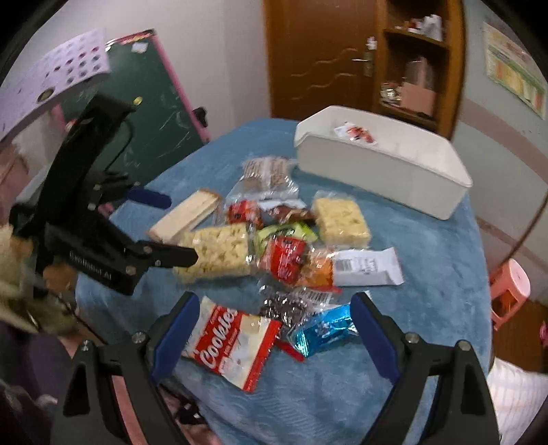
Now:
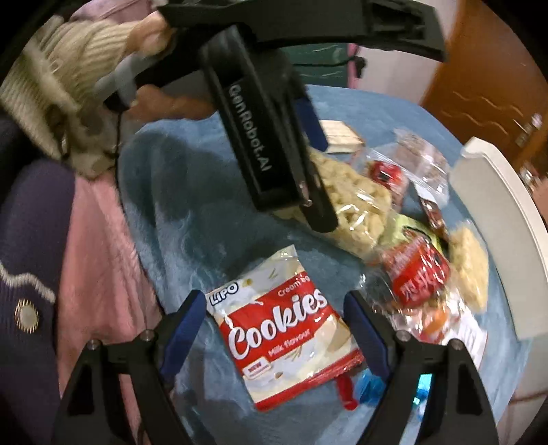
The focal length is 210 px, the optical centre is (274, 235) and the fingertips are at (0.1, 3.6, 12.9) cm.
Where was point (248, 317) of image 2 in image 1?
[204, 343]
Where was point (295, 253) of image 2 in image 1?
[208, 298]
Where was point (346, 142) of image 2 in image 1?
[207, 206]
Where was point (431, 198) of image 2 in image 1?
[276, 204]
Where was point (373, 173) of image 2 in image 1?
[231, 217]
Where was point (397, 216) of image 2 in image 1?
[256, 233]
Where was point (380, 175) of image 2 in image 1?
[234, 215]
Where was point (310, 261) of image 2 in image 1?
[221, 297]
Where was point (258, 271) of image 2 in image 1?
[198, 320]
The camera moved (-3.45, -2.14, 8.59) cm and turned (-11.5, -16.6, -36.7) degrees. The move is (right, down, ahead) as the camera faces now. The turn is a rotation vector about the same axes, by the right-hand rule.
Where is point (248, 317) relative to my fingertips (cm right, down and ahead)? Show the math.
Match in image 1: (204, 343)
Lens distortion: noticeable, but triangulation still works here
With the camera's turn undone = (204, 343) rotated by (11.5, 16.6, 36.7) degrees = (235, 254)
Parallax in y = 254 − 317 = -63 px
Pixels from centre = 254 − 235 = 19 px
Depth = (focal length × move down − pixels from centre × move ahead) ÷ parallax = (210 × (-2.14) − 19 × 8.59) ÷ (-63) = (-449.4 − 163.21) ÷ (-63) = -612.61 ÷ (-63) = 9.7 cm
Right of the camera ≈ -1.3 cm
Down from the camera ≈ 4.0 cm
From the fingertips = (right, down, depth) − fingertips = (-1.3, 4.0, 9.7) − (0.1, 3.6, 12.9) = (-1.4, 0.4, -3.2) cm
Between the fingers? maybe
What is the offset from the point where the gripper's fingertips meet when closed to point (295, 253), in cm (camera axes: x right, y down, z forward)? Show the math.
Match in image 1: (208, 298)
Lens distortion: too large to triangulate
Depth by eye ≈ 12.4 cm
Right of the camera = (x − centre x) × depth ÷ focal length = (295 − 274) × 12.4 ÷ 210 = 1.2 cm
Down from the camera = (y − centre y) × depth ÷ focal length = (253 − 235) × 12.4 ÷ 210 = 1.1 cm
From the fingertips = (right, down, depth) − fingertips = (1.2, 1.1, 12.4) − (0.1, 3.6, 12.9) = (1.1, -2.5, -0.5) cm
Between the fingers? no
